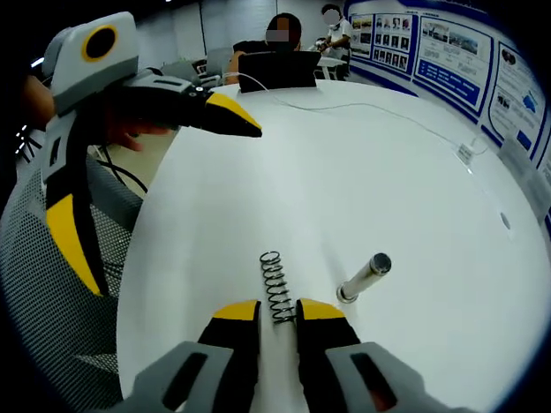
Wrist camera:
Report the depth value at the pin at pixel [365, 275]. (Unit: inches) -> 3.3 inches
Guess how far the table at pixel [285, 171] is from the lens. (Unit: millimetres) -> 209 millimetres
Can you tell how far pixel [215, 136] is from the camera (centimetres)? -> 27.9 centimetres
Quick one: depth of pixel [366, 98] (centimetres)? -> 42.4 centimetres
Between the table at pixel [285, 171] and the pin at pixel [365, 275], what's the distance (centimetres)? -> 15.1 centimetres
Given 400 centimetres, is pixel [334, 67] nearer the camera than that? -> Yes
